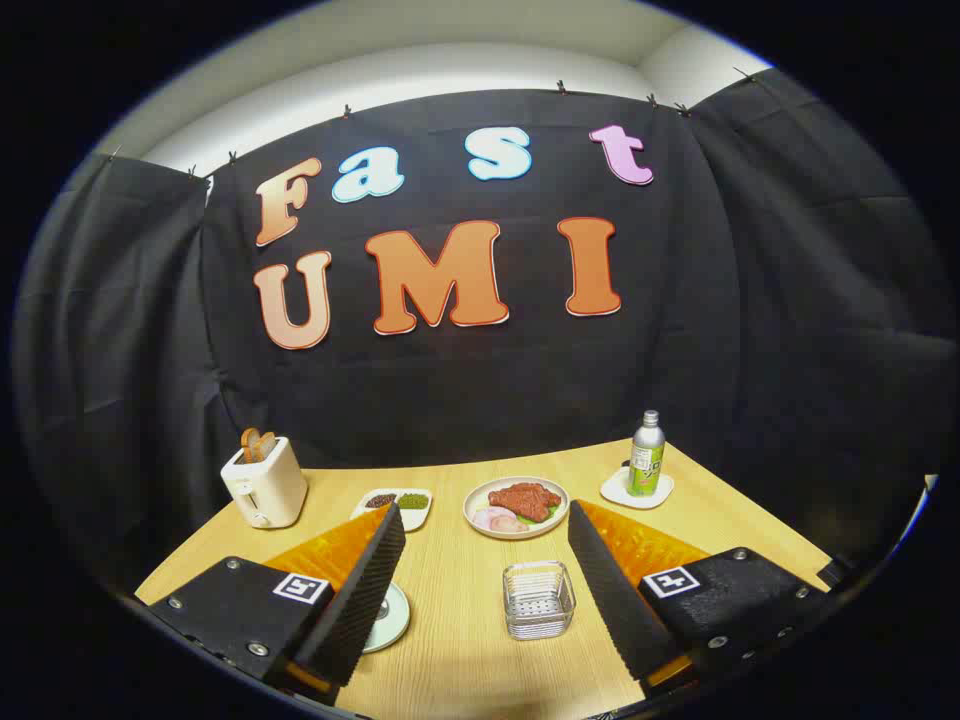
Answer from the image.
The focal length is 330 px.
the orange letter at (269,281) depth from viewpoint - 0.806 meters.
